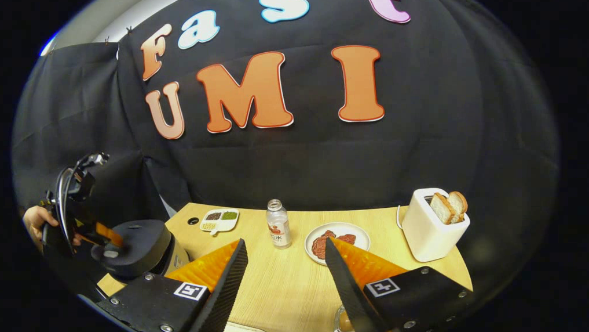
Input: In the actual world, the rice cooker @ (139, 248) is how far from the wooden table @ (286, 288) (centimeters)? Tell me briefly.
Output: The real-world distance between the rice cooker @ (139, 248) and the wooden table @ (286, 288) is approximately 36 centimeters.
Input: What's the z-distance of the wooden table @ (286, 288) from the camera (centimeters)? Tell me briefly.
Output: From where the picture was taken, the wooden table @ (286, 288) is about 38 centimeters away.
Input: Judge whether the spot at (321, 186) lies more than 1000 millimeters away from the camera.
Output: no
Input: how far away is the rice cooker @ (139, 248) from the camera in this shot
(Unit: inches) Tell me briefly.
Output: Relative to the camera, the rice cooker @ (139, 248) sits at a depth of 10 inches.
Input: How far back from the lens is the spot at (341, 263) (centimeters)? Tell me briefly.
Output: From the lens, the spot at (341, 263) is about 11 centimeters away.
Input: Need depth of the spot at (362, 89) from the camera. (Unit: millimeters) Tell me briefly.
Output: The spot at (362, 89) has a depth from the camera of 543 millimeters.
